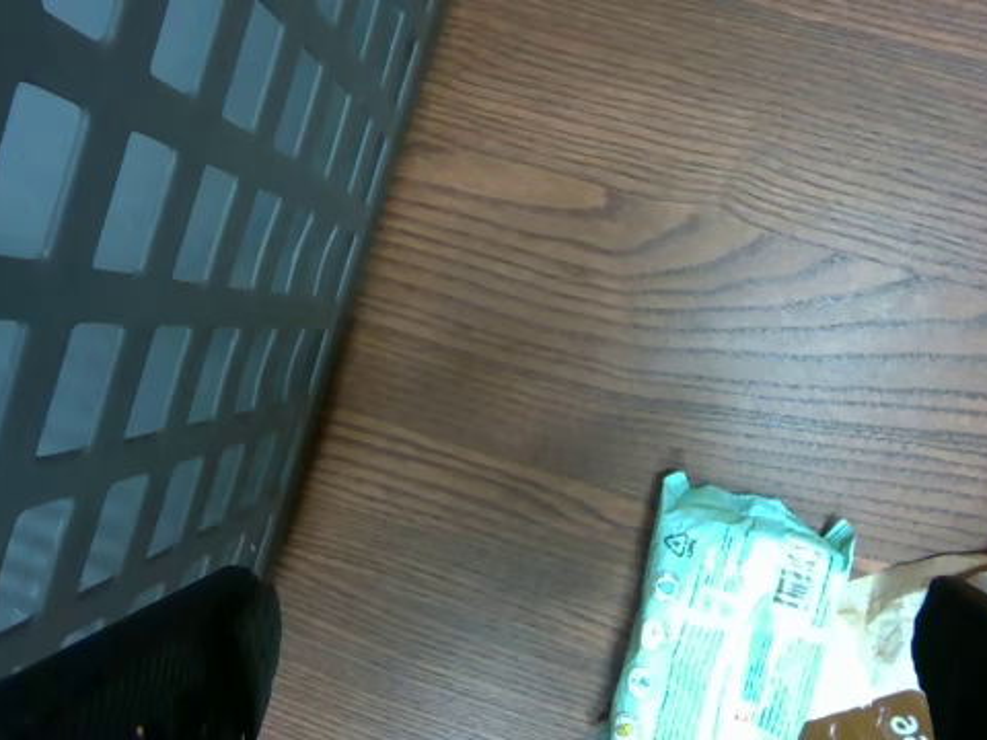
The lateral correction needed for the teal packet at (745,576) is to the right.
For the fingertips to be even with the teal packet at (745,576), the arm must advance 13 cm.
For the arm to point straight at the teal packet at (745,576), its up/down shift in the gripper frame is 11 cm down.
